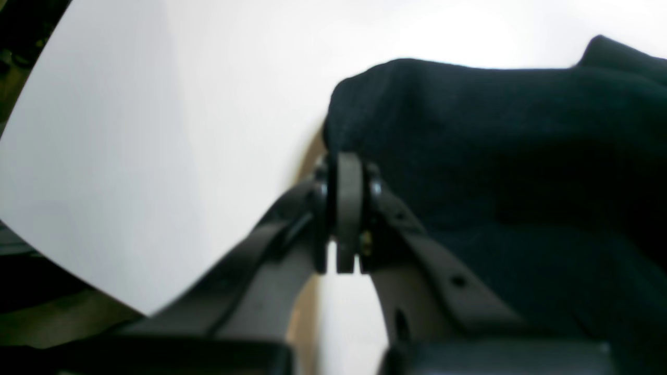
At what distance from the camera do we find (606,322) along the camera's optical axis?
0.131 metres

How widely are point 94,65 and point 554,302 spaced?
286 mm

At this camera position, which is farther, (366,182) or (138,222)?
(138,222)

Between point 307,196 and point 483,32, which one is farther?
point 483,32

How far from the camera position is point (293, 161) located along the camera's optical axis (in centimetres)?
15.6

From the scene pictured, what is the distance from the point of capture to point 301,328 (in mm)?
147

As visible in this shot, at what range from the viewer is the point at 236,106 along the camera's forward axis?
16.1cm

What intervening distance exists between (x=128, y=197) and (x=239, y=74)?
0.094 metres

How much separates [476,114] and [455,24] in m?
0.060

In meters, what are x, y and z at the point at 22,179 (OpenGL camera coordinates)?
(-0.188, 0.007, -0.164)

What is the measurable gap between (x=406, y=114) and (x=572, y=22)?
0.112 m

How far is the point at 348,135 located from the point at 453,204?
0.062m

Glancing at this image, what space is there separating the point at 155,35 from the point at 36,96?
8.3cm

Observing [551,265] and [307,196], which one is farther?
[551,265]

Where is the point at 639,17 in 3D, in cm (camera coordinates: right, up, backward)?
(16.5, 9.5, -15.1)

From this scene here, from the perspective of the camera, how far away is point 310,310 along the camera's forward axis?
0.483 feet

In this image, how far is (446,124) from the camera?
0.136 metres

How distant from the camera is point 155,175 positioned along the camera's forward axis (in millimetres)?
160

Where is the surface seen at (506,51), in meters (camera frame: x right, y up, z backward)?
(0.092, 0.076, -0.154)

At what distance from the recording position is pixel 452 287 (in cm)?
6.0

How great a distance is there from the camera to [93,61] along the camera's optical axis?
0.555 feet
